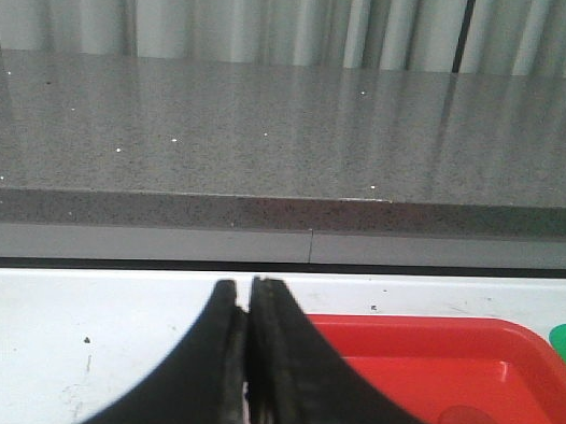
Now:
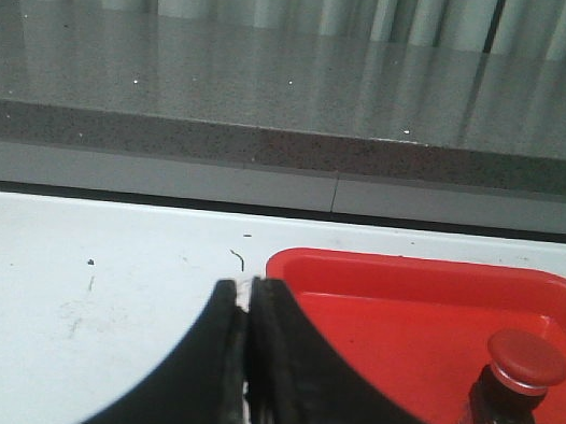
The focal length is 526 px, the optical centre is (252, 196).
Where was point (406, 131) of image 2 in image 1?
[372, 187]
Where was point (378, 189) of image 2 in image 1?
[350, 242]
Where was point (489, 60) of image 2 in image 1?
[457, 83]
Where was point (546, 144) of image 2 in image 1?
[503, 189]
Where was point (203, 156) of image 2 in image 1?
[186, 224]
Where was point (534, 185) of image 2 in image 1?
[493, 230]
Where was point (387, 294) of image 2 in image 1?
[361, 351]
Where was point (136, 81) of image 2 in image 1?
[119, 149]
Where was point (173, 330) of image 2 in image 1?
hidden
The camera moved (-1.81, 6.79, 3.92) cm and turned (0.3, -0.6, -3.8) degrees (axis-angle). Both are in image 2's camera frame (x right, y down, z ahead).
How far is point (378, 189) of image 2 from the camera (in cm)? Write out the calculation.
Match in image 1: (350, 242)
Lens distortion: small
With the camera's turn undone = (350, 242) rotated by (-0.3, 0.6, 3.8) degrees = (352, 251)
Shift in y = 251 - 189 = 62 px
Pixels from centre = 251 - 196 = 55 px
Depth = (focal length * move down - pixels from centre * move ahead) / shift = (526 * 6.79 - 55 * 3.92) / 62 = (3571.54 - 215.6) / 62 = 3355.94 / 62 = 54.1 cm
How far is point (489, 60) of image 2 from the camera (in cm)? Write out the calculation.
Match in image 1: (457, 83)
Lens distortion: small
With the camera's turn undone = (457, 83) rotated by (-0.3, 0.6, 3.8) degrees = (470, 99)
Shift in y = 99 - 60 = 39 px
Pixels from centre = 99 - 196 = -97 px
Depth = (focal length * move down - pixels from centre * move ahead) / shift = (526 * 6.79 - (-97) * 3.92) / 39 = (3571.54 - (-380.24)) / 39 = 3951.78 / 39 = 101.3 cm
